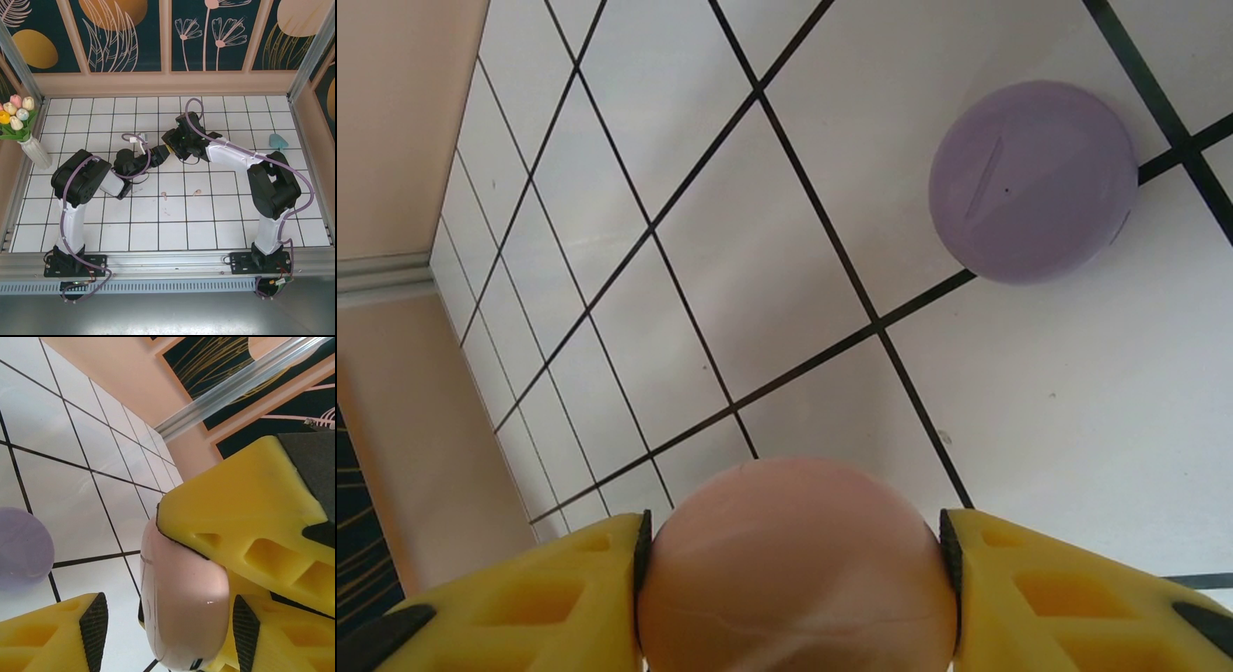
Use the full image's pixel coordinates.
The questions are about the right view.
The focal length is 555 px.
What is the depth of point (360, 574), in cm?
53.3
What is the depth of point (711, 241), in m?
0.25
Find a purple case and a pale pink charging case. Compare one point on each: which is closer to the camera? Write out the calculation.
Purple case: at (1033, 179), depth ≈ 13.0 cm
Pale pink charging case: at (797, 581), depth ≈ 7.5 cm
Comparison: 7.5 < 13.0
Answer: pale pink charging case
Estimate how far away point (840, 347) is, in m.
0.21
